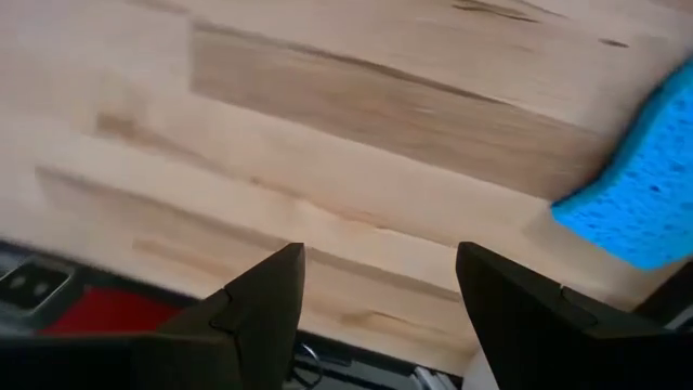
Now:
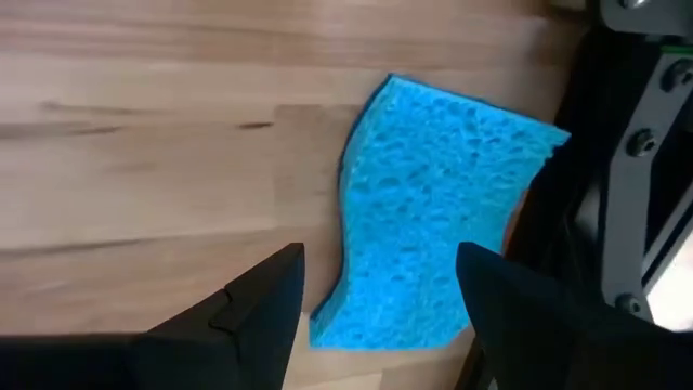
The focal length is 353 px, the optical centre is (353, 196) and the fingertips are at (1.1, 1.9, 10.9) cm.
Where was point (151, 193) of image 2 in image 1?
[522, 70]
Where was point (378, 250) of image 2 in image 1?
[655, 159]
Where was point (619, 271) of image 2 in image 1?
out of view
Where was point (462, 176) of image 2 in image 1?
out of view
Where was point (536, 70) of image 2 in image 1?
out of view
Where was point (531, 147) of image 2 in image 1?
out of view
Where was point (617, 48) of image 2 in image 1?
out of view
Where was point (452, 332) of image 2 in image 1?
[662, 258]
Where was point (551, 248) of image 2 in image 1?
out of view
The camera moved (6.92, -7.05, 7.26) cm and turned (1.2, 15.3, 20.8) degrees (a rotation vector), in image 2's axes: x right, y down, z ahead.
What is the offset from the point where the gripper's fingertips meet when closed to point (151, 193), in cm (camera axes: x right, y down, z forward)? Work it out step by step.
Same point in image 1: (522, 70)
Lens distortion: small
With the camera's turn undone = (522, 70) rotated by (-1.2, -15.3, -20.8) degrees = (369, 55)
Disparity in x = 369 − 151 = 218 px
Pixels from centre = 369 − 353 = 16 px
Depth = (focal length × move right − pixels from centre × move ahead) / disparity = (353 × 6.92 − 16 × 7.26) / 218 = (2442.76 − 116.16) / 218 = 2326.6 / 218 = 10.7 cm
Right of the camera = (x − centre x) × depth / focal length = (151 − 353) × 10.7 / 353 = -6.1 cm
Down from the camera = (y − centre y) × depth / focal length = (193 − 196) × 10.7 / 353 = -0.1 cm
Offset = (right, down, depth) − fingertips = (-6.1, -0.1, 10.7) − (1.1, 1.9, 10.9) = (-7.2, -2.0, -0.2) cm
Would the fingertips close on that exact spot? no
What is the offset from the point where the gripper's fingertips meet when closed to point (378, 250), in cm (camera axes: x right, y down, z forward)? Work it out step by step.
Same point in image 1: (655, 159)
Lens distortion: small
With the camera's turn undone = (655, 159) rotated by (-1.2, -15.3, -20.8) degrees = (496, 98)
Disparity in y = 98 − 250 = -152 px
Pixels from centre = 98 − 196 = -98 px
Depth = (focal length × move down − pixels from centre × move ahead) / disparity = (353 × (-7.05) − (-98) × 7.26) / (-152) = (-2488.65 − (-711.48)) / (-152) = -1777.17 / (-152) = 11.7 cm
Right of the camera = (x − centre x) × depth / focal length = (378 − 353) × 11.7 / 353 = 0.8 cm
Down from the camera = (y − centre y) × depth / focal length = (250 − 196) × 11.7 / 353 = 1.8 cm
Offset = (right, down, depth) − fingertips = (0.8, 1.8, 11.7) − (1.1, 1.9, 10.9) = (-0.3, -0.1, 0.8) cm
Would the fingertips close on that exact spot? maybe
